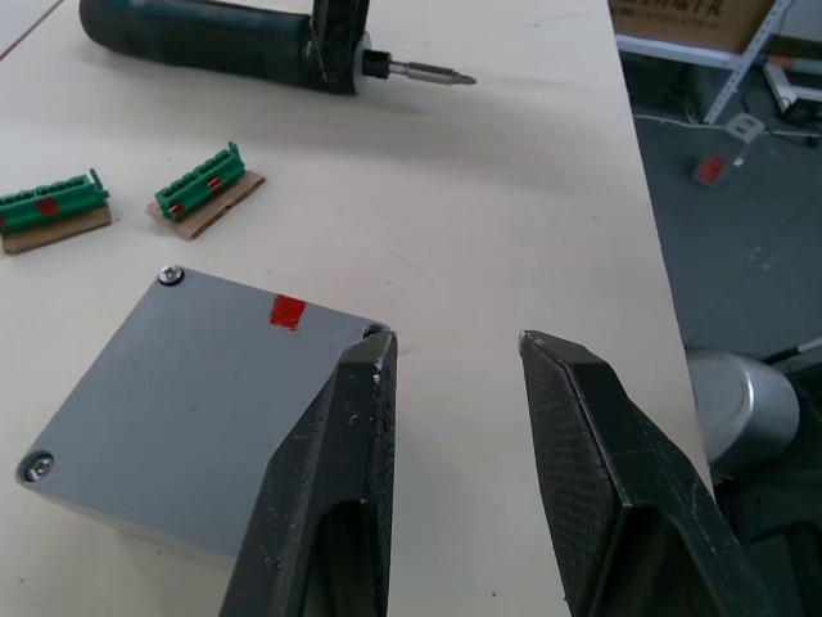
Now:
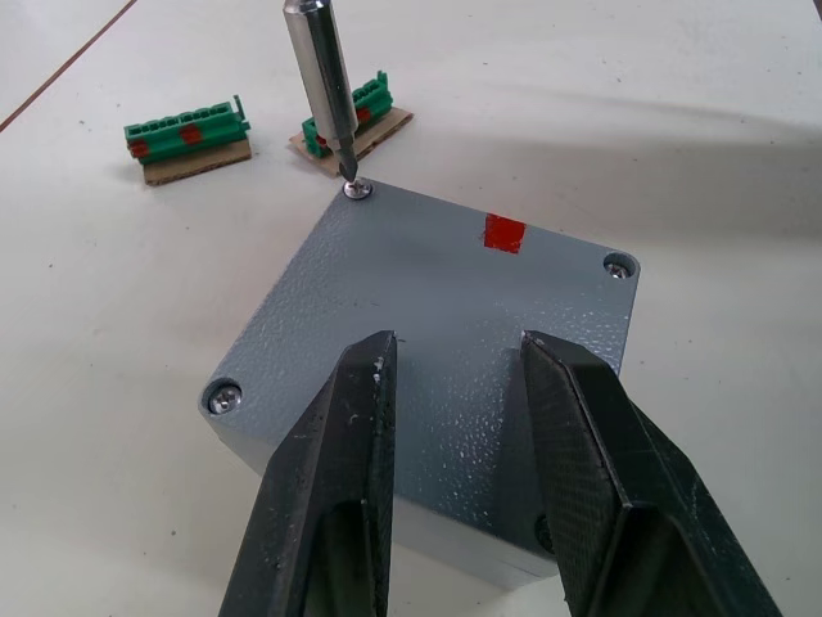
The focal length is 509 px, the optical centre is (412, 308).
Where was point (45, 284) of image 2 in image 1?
out of view
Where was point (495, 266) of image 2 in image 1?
[276, 341]
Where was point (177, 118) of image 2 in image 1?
[33, 192]
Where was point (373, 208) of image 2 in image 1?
[183, 293]
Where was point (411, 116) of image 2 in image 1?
[263, 179]
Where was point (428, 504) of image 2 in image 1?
[197, 540]
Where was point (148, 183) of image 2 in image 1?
[7, 252]
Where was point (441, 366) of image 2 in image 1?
[222, 429]
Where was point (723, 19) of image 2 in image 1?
[544, 84]
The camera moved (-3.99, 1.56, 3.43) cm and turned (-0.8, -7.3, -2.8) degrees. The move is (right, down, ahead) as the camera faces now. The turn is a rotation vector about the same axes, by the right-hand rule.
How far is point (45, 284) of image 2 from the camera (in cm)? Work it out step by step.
Same point in image 1: out of view, so can't triangulate
Depth by eye: about 18.8 cm
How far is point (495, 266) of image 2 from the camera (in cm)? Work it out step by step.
Same point in image 1: (276, 341)
Lens distortion: small
With the camera's turn undone = (276, 341) rotated by (0.8, 7.3, 2.8) degrees = (342, 328)
Shift in x = 342 - 495 = -153 px
Pixels from centre = 342 - 412 = -70 px
Depth = (focal length * move right - pixels from centre * move ahead) / shift = (509 * (-3.99) - (-70) * 3.43) / (-153) = (-2030.91 - (-240.1)) / (-153) = -1790.81 / (-153) = 11.7 cm
